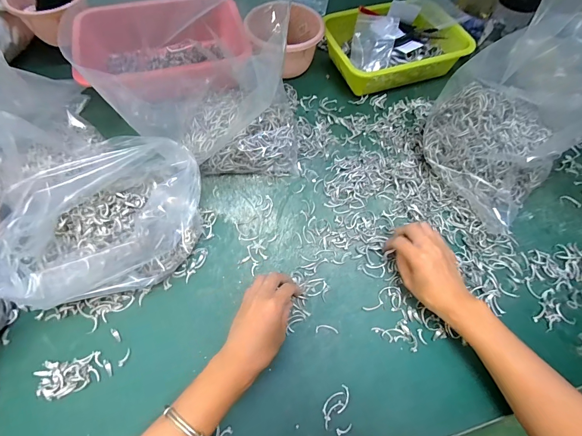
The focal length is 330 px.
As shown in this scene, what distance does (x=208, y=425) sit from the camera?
1.011 ft

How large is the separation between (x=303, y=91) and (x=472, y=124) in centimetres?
31.8

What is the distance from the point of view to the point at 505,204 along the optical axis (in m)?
0.513

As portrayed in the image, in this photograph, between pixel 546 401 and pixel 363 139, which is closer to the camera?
pixel 546 401

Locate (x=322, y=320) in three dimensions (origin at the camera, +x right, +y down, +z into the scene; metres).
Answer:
(0.042, 0.135, 0.426)

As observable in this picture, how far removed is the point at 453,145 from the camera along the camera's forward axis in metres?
0.510

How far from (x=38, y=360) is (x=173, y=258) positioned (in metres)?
0.199

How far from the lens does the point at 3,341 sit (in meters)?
0.408

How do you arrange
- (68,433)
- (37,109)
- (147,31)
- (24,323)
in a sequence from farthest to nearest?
(147,31), (37,109), (24,323), (68,433)

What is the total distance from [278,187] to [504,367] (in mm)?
383

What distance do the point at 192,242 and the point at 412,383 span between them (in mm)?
338

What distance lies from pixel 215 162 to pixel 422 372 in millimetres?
419

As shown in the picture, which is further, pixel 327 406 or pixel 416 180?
pixel 416 180

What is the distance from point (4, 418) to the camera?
0.364 m

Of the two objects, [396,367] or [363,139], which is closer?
[396,367]

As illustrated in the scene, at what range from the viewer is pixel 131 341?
411mm

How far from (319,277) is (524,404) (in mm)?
262

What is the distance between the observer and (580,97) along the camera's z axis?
0.625 m

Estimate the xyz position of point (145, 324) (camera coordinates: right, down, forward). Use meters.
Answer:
(-0.190, 0.140, 0.424)

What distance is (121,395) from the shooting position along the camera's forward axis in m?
0.381

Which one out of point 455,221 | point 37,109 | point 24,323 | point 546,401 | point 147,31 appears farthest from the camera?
point 147,31

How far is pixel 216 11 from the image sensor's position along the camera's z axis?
26.73 inches

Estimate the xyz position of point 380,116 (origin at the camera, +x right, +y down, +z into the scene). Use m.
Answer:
(0.172, -0.194, 0.630)
